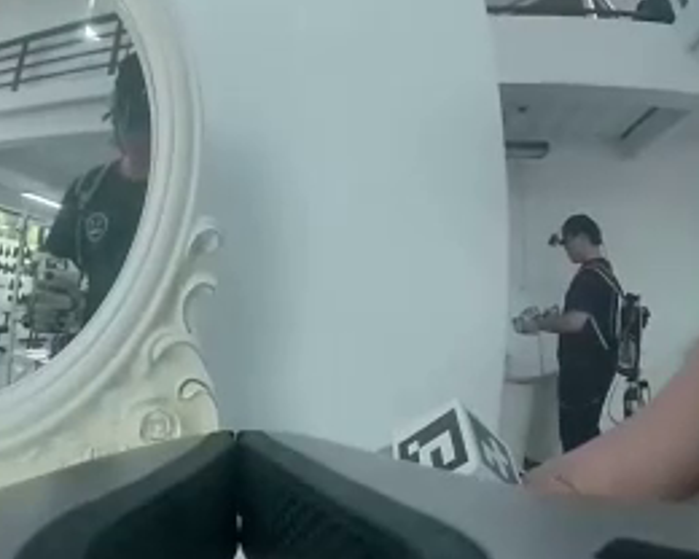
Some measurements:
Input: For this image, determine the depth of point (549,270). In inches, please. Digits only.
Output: 126.3
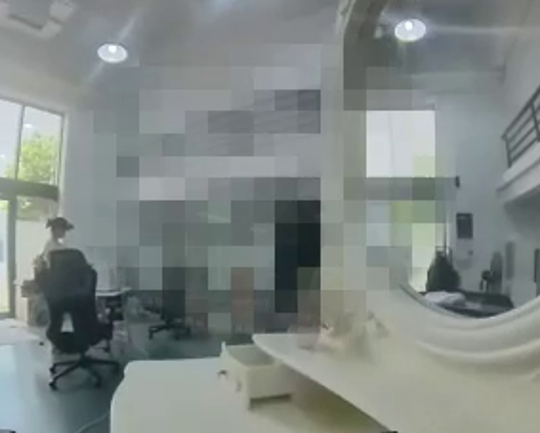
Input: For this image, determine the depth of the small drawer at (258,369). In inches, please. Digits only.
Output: 17.2
